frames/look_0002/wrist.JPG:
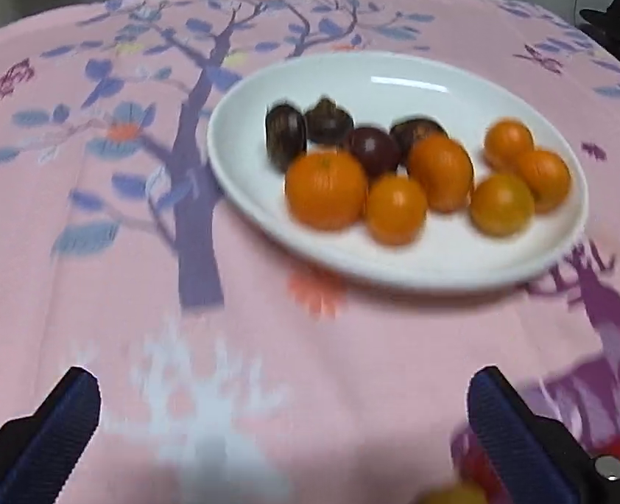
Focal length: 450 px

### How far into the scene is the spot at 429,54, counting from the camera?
Approximately 43.8 cm

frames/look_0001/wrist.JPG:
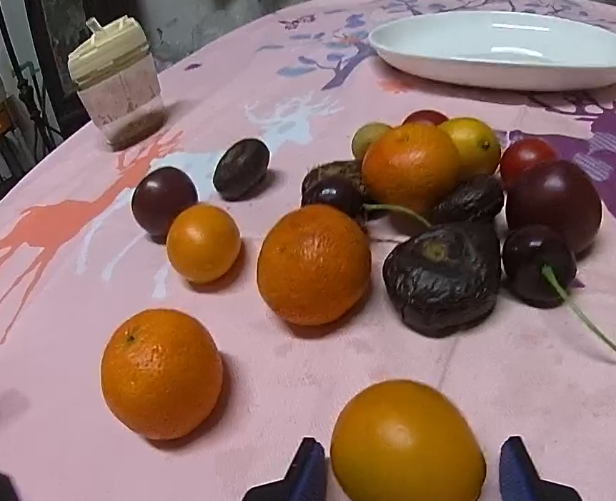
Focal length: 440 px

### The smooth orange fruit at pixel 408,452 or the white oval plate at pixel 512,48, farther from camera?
The white oval plate

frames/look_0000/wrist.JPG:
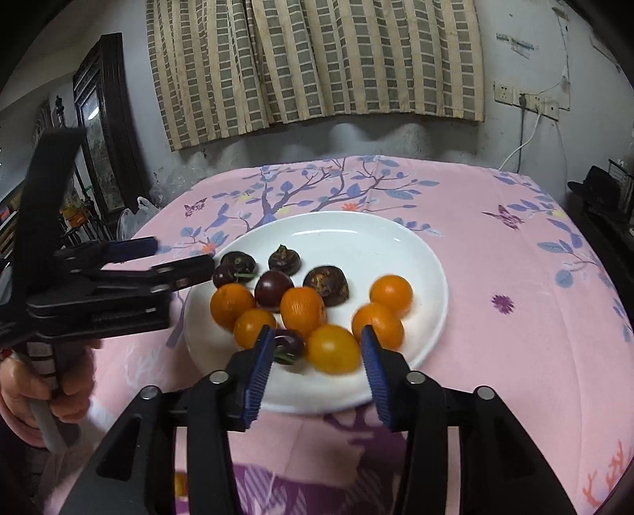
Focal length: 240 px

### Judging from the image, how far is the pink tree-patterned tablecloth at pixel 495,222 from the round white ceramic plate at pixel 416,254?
Approximately 18.5 cm

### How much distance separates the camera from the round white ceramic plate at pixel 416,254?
Approximately 24.1 cm

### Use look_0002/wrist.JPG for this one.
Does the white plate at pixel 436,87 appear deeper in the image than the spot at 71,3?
No

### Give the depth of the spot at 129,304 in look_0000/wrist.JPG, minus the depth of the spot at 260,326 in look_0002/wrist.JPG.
-12.5 cm

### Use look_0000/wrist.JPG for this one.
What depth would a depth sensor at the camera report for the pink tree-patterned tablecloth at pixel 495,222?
Approximately 29.6 cm

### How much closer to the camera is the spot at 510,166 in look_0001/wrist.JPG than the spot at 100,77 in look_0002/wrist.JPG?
17.3 cm

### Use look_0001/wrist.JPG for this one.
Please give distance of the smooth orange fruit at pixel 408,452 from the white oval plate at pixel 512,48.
Approximately 43.7 cm

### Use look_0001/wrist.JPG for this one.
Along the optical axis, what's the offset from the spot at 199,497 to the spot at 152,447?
Approximately 2.1 cm

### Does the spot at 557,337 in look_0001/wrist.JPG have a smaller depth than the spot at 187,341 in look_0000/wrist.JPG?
Yes

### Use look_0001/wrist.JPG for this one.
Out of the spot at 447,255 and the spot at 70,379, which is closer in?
The spot at 447,255

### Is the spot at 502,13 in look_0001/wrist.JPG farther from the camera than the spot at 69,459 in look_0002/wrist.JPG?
Yes

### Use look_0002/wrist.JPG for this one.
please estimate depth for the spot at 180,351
Approximately 20.5 cm

